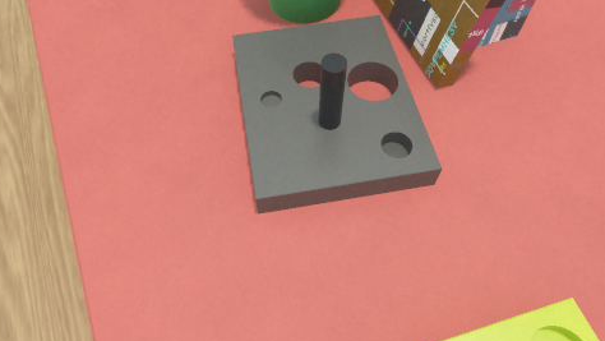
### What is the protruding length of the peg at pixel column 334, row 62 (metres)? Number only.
0.052

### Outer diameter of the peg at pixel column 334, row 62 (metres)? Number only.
0.014

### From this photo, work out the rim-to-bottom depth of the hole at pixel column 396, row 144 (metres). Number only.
0.012

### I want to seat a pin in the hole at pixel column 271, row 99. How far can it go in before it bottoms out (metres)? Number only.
0.005

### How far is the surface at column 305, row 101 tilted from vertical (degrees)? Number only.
90

